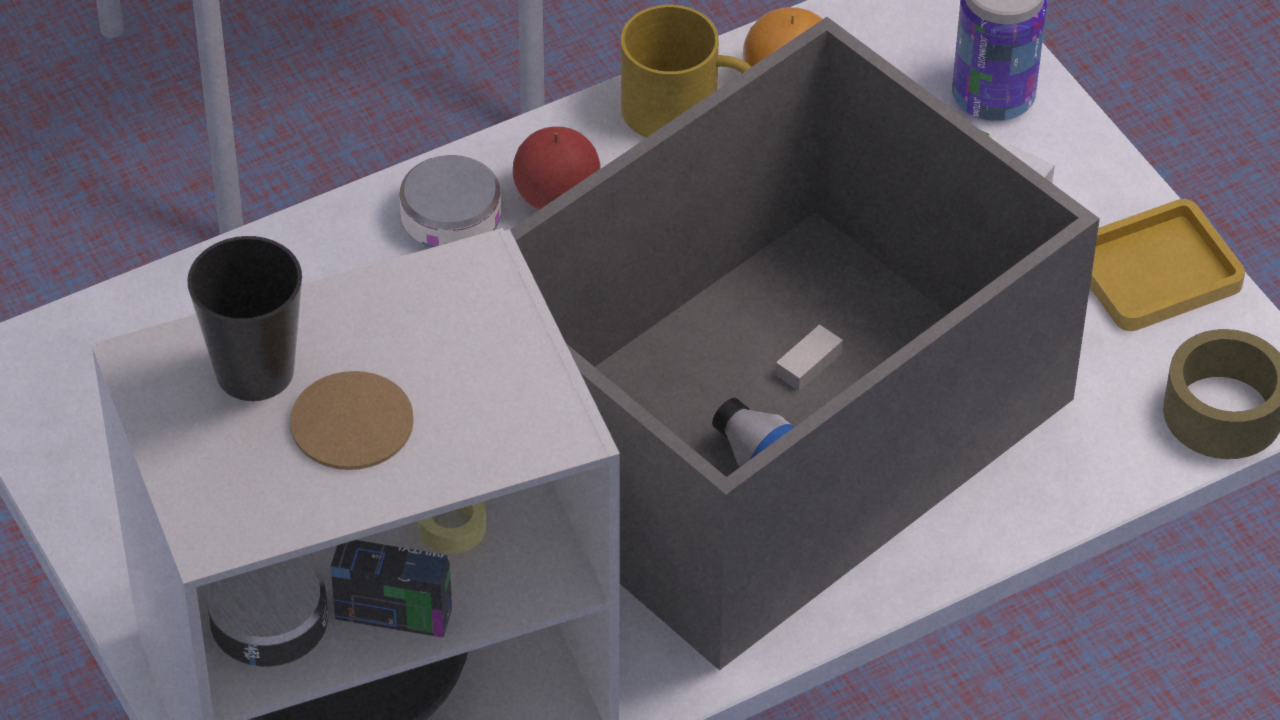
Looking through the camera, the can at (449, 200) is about 3.2 meters away.
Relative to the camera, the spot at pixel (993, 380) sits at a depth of 3.0 meters.
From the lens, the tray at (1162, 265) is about 3.2 meters away.
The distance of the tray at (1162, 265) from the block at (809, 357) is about 0.3 meters.
